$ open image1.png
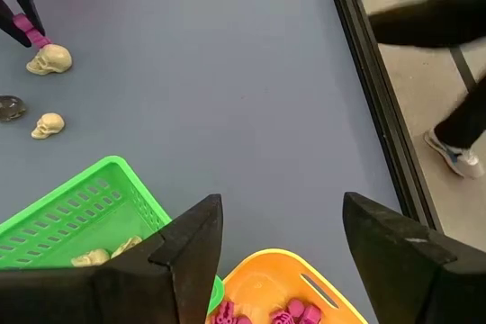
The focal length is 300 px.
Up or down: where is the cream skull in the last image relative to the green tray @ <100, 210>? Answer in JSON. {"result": "up"}
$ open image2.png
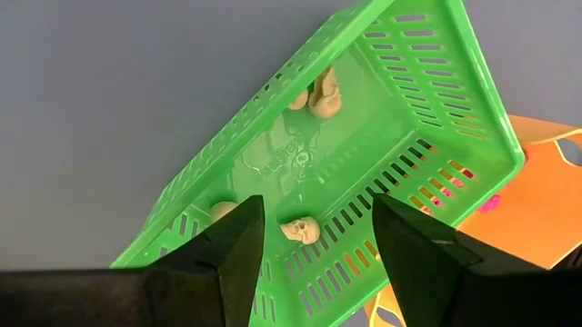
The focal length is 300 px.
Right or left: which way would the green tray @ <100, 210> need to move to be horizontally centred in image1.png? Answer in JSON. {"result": "right"}
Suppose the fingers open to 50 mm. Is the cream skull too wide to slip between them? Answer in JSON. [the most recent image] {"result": false}
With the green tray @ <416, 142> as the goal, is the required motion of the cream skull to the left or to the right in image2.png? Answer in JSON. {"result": "right"}
